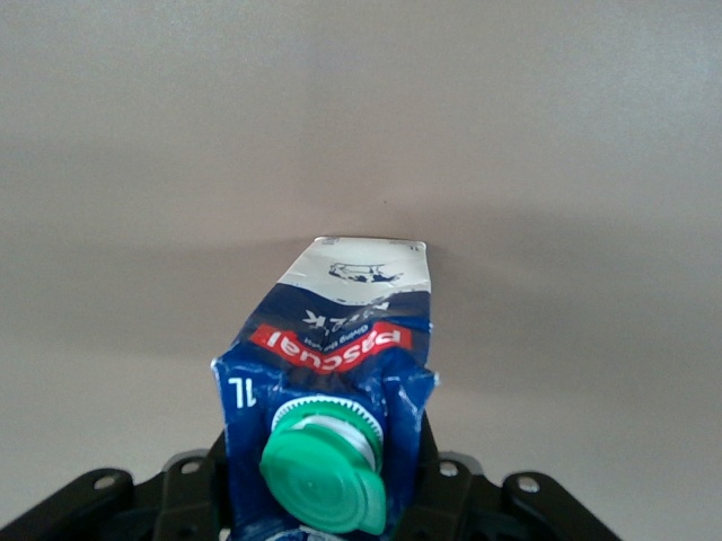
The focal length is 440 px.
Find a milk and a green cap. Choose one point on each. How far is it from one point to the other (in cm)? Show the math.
Milk: at (333, 372), depth ≈ 12.2 cm
Green cap: at (323, 468), depth ≈ 10.3 cm
Gap in the image plane ≈ 1.9 cm
Depth gap = 12.2 - 10.3 = 1.9 cm
Distance = √(gap in the image plane² + depth gap²) = √(1.9² + 1.9²) = 2.7 cm
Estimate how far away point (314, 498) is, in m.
0.107
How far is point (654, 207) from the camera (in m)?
0.288
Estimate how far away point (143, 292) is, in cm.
30.9
